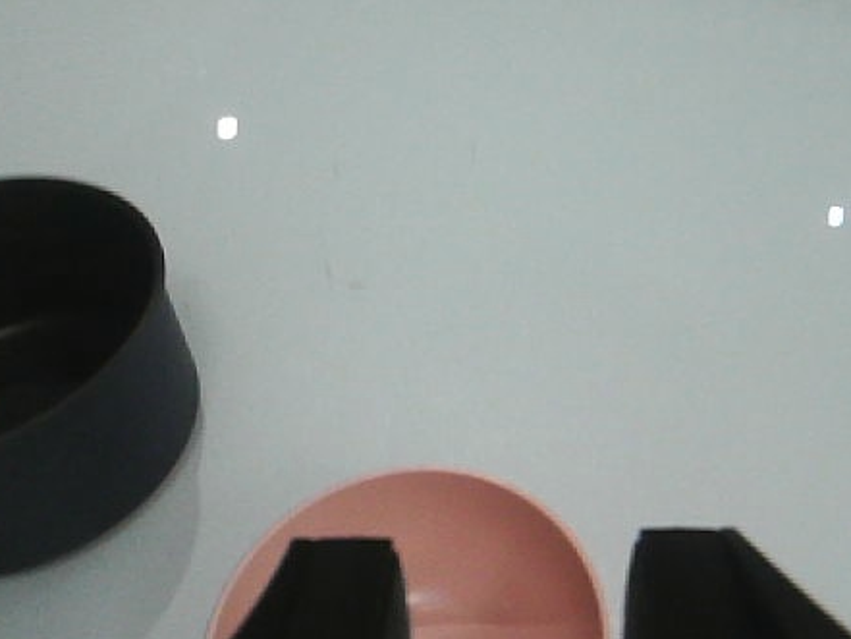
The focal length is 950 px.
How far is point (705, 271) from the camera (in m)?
0.529
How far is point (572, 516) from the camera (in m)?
0.421
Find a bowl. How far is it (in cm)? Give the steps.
Position in the image: (43, 387)
Edge pixels: (40, 180), (40, 562)
Size in the image = 562 - 180 = 382 px
True size ≈ 18.2 cm
Distance = focal length * true size / size in the image = 950 * 18.2 / 382 = 45.3 cm
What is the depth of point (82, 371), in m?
0.485
